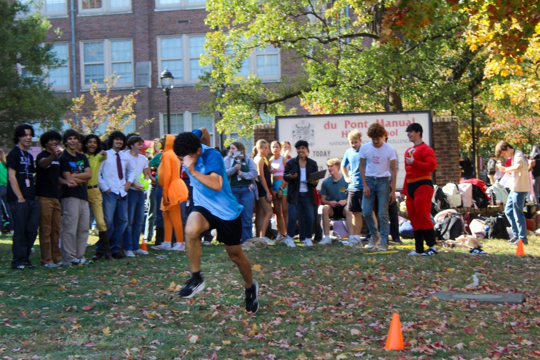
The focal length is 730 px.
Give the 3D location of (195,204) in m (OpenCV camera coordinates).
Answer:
(-0.77, 0.25, 7.48)

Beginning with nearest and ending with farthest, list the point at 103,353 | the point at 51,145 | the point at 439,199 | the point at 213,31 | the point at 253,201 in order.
the point at 103,353
the point at 51,145
the point at 253,201
the point at 439,199
the point at 213,31

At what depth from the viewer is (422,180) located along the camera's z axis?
11.2 m

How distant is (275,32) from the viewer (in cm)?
2261

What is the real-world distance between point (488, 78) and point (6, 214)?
14.2m

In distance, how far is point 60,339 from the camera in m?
6.37

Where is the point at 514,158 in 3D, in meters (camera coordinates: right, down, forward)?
(4.58, -0.40, 13.68)

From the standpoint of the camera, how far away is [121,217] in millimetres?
11656

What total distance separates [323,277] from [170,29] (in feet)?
88.3

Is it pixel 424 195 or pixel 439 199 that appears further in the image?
pixel 439 199

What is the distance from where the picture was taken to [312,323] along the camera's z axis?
7.19 meters

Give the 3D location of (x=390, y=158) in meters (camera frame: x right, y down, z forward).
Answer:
(2.00, -0.36, 12.15)

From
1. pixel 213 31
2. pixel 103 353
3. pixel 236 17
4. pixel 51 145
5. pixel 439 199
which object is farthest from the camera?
pixel 213 31

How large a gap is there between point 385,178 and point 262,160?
2.52 metres

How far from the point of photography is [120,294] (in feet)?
27.8

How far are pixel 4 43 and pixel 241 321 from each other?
13941mm

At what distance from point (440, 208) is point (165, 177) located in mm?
6766

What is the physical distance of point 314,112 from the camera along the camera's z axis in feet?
97.5

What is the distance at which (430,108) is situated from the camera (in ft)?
74.2

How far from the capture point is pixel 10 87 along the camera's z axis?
61.9 ft

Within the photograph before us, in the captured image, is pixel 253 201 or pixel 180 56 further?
pixel 180 56

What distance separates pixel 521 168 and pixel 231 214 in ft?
25.6

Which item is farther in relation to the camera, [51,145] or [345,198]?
[345,198]
